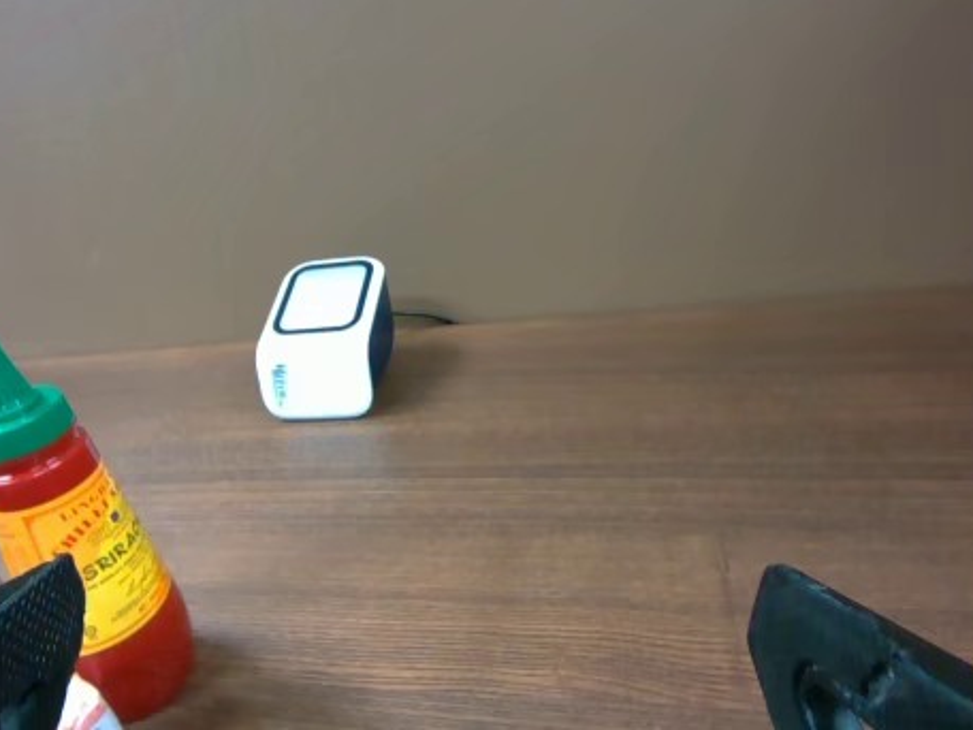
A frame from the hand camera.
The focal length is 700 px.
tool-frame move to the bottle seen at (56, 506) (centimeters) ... left: 13.9, down: 9.5 and forward: 14.1
